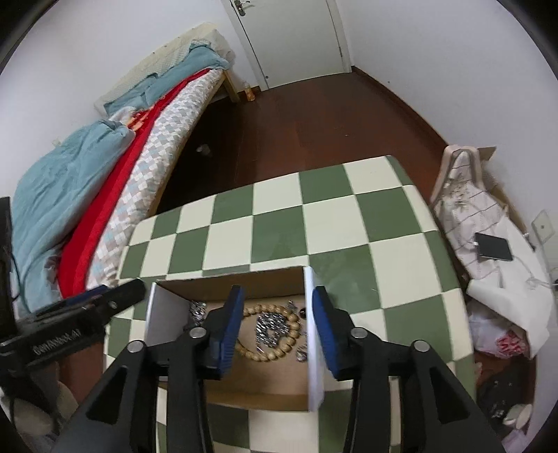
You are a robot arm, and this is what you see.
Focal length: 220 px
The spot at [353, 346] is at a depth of 0.065 meters.
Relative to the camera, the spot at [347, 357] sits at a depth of 0.061 meters.
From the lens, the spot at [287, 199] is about 0.310 meters away.
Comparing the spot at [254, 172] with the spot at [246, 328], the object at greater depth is the spot at [254, 172].
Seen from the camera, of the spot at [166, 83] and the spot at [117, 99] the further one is the spot at [117, 99].
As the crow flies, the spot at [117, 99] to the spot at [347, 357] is 2.596 meters.
